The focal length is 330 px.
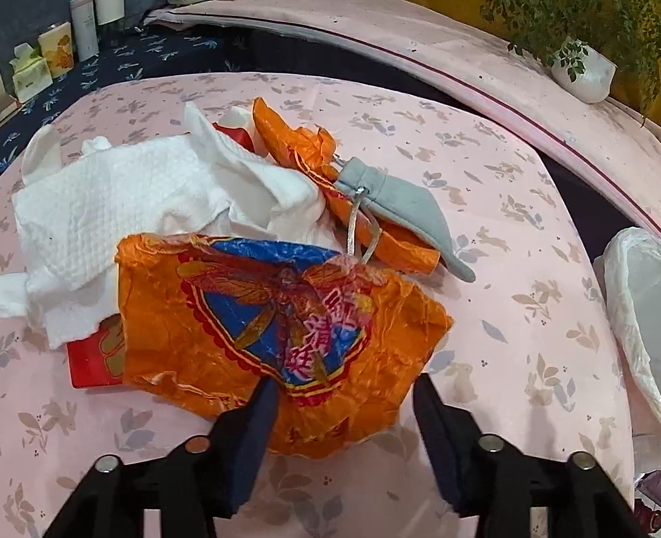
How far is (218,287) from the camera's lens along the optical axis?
10.6cm

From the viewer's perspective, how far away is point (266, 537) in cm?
10.6

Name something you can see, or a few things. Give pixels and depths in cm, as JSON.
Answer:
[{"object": "grey pouch", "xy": [396, 206], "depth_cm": 16.5}, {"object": "red packet", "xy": [85, 366], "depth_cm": 12.4}, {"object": "crumpled orange wrapper", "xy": [287, 331], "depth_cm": 10.3}, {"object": "pink floral table", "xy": [527, 280], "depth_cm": 20.9}]

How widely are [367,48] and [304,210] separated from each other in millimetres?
402

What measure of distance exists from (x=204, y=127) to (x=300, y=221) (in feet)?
0.228

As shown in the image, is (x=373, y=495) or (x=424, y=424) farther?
(x=373, y=495)

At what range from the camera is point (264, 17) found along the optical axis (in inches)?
18.35

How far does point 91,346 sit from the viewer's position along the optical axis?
0.124 metres

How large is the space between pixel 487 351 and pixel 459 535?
0.351 ft

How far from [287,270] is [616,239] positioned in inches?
12.72

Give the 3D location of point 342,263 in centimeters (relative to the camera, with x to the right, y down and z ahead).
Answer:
(0.4, -0.2, 10.1)

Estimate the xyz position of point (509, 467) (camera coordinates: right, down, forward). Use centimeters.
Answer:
(4.2, 4.6, 5.9)

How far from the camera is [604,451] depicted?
0.133 metres

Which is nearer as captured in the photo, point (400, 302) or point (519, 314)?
point (400, 302)

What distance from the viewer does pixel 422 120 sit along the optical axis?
1.064 feet

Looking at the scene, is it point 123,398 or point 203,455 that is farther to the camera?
point 123,398

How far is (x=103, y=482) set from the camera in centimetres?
5.3

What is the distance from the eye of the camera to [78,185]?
11.4 cm
